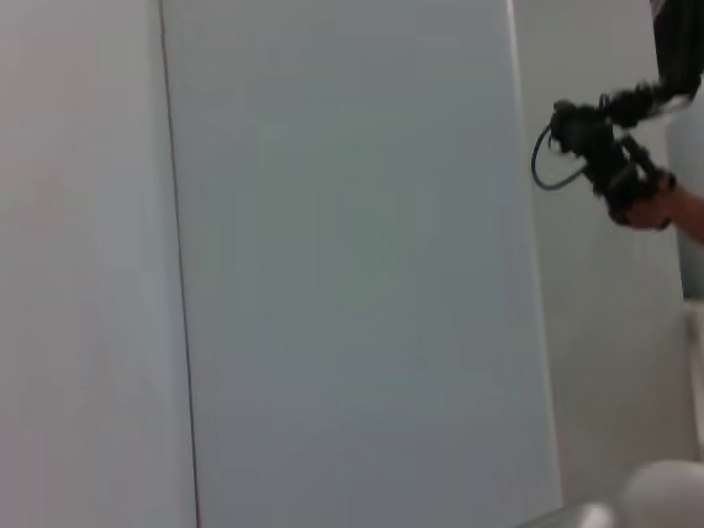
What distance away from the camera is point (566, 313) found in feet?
5.676

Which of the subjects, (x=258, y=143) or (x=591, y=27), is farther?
(x=591, y=27)

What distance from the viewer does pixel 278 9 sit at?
82.5 centimetres

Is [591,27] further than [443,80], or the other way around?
[591,27]

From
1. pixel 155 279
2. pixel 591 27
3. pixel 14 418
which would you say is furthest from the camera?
pixel 591 27

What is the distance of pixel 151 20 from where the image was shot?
2.699ft

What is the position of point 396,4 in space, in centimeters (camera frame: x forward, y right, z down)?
(80.8, 4.7, -27.9)

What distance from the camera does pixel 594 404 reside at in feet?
5.731

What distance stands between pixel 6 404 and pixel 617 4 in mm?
1512

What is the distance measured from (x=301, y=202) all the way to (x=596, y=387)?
3.814ft

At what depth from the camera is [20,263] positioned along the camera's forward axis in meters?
0.573

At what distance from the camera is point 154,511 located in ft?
2.436

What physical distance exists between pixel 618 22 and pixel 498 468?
1198mm

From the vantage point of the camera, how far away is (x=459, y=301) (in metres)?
0.791

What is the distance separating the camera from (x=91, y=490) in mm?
640

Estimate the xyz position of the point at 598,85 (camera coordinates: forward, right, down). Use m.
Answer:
(1.646, 0.531, -0.385)

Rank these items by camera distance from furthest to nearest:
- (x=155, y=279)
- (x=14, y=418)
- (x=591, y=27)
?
(x=591, y=27) > (x=155, y=279) > (x=14, y=418)

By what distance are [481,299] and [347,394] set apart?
17.4cm

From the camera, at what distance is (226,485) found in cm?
82.1

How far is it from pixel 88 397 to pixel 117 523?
0.404 ft

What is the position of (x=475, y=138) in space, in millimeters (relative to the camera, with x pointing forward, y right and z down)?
(793, 129, -132)

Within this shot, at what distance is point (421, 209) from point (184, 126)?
281 mm
